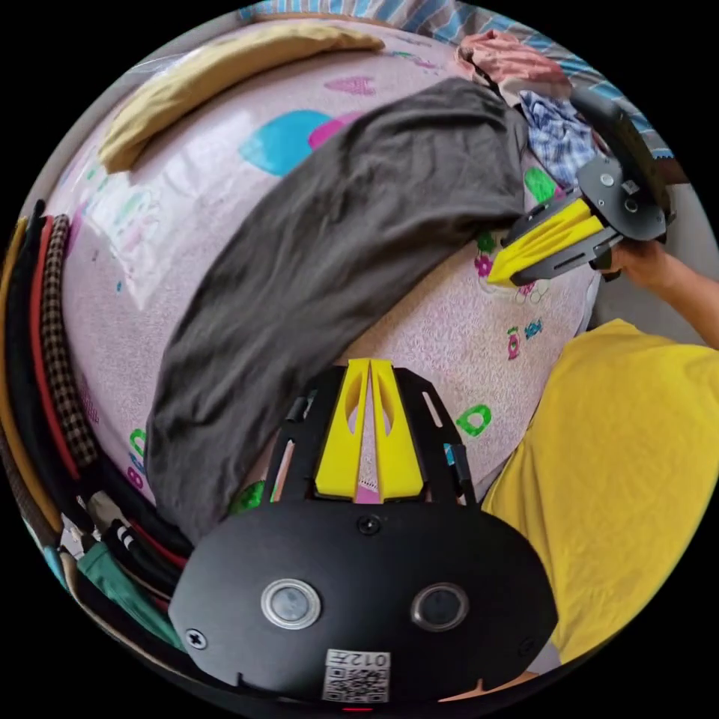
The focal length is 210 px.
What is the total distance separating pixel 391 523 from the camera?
0.05 meters

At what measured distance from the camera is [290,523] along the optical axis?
0.05m

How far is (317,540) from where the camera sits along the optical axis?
0.04m

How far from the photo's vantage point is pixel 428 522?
4.7cm

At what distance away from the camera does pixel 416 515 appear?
1.91 inches

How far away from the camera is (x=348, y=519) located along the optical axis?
48 mm

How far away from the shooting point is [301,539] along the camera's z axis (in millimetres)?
42

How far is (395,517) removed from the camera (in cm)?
4.8

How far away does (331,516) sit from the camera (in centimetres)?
4.8
